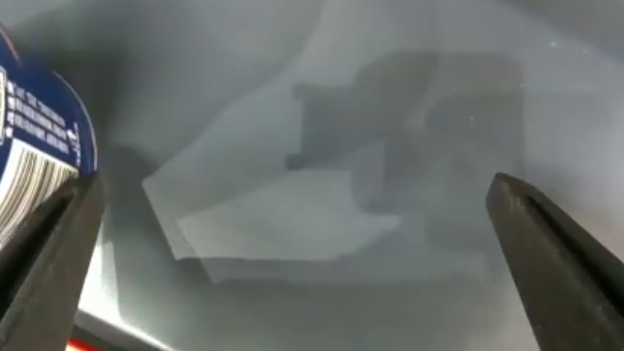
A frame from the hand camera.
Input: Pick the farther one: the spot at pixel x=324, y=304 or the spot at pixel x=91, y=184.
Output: spot at pixel x=324, y=304
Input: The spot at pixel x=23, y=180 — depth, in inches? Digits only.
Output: 3.9
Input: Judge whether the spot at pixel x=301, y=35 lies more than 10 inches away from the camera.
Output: No.
